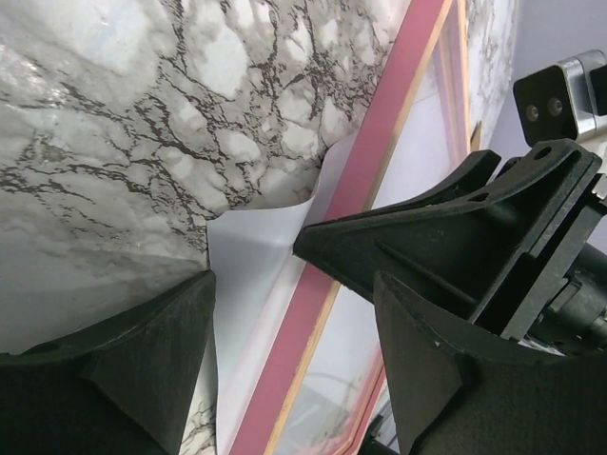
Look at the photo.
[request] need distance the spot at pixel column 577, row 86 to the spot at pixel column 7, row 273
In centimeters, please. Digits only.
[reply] 24.0
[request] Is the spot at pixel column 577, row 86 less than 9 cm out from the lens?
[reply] Nope.
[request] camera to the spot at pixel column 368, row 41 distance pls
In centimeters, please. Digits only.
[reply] 20.5
